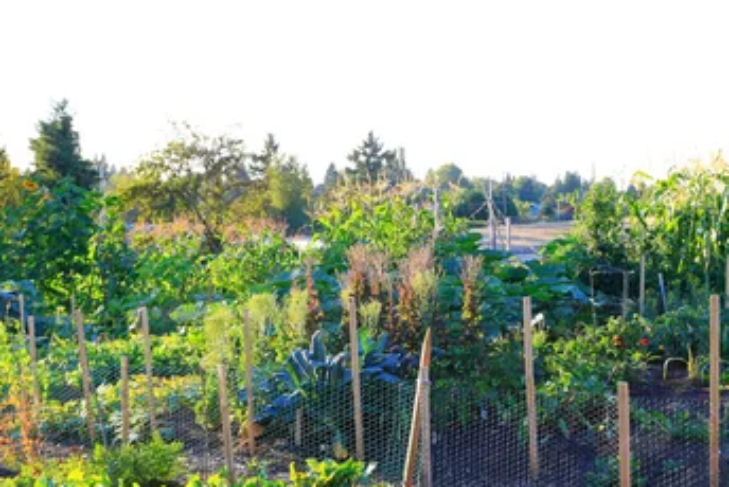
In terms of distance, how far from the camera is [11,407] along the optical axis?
25.5ft

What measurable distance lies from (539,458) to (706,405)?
1560 mm

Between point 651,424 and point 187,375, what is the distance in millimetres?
3638

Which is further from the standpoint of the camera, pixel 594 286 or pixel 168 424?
pixel 594 286

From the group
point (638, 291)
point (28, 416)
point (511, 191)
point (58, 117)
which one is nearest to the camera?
point (28, 416)

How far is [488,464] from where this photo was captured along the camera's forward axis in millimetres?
6746

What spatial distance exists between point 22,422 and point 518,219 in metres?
34.5

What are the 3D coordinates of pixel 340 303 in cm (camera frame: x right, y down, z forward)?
(-20, 51, 877)

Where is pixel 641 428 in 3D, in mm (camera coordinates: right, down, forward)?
(1887, 1264, 6950)

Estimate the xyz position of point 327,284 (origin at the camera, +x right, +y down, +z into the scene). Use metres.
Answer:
(-0.33, 0.38, 9.49)

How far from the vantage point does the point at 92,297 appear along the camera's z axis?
12.6m

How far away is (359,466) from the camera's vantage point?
5328 millimetres

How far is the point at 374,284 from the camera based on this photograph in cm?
842

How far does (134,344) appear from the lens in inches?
368

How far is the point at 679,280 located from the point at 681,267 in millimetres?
223

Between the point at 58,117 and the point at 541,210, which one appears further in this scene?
the point at 541,210

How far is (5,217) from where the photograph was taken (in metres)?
14.1

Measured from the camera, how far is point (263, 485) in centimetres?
502

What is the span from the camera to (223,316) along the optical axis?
842cm

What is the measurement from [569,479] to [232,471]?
2.19 metres

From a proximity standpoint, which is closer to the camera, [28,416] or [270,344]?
[28,416]

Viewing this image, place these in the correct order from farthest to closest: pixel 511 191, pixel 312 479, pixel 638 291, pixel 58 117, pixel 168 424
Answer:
pixel 511 191 → pixel 58 117 → pixel 638 291 → pixel 168 424 → pixel 312 479

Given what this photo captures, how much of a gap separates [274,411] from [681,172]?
6.45 m
